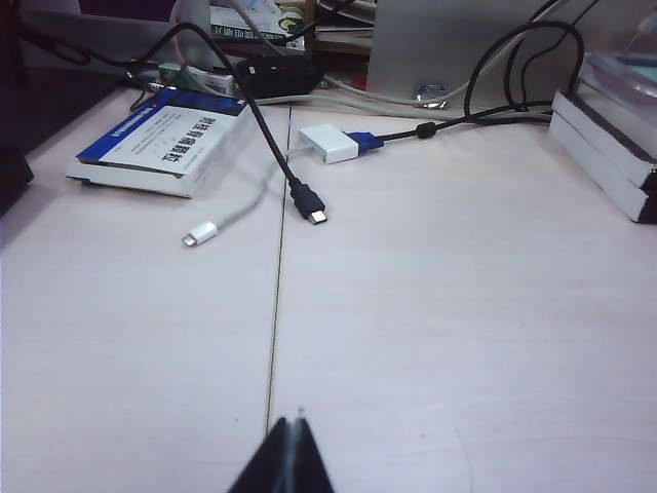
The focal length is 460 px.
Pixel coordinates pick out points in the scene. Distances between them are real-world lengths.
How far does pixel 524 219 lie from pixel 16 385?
1.273 ft

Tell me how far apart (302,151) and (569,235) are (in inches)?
10.48

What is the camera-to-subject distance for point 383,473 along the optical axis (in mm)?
220

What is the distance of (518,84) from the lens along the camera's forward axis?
604 millimetres

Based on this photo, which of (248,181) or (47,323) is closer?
(47,323)

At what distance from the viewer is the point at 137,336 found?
0.891 feet

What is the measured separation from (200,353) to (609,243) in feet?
1.12

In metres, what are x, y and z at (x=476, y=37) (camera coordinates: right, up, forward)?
(0.174, 0.262, 0.583)

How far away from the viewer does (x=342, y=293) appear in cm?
31.6

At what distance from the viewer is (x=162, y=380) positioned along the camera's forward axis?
9.80 inches

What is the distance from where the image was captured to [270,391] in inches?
9.81

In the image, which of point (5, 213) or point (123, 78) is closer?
point (5, 213)

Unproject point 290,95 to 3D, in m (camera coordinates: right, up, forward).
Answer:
(-0.060, 0.194, 0.594)

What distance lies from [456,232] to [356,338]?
15.3 cm

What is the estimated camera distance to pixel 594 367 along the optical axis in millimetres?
284

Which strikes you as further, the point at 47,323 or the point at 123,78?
the point at 123,78

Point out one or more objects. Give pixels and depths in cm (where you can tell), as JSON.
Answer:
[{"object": "white adapter", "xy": [331, 143], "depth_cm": 47.5}, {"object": "black cable plug", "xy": [308, 205]}, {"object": "blue-and-white box", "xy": [164, 139], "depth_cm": 42.8}]

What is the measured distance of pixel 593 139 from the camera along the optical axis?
498 mm
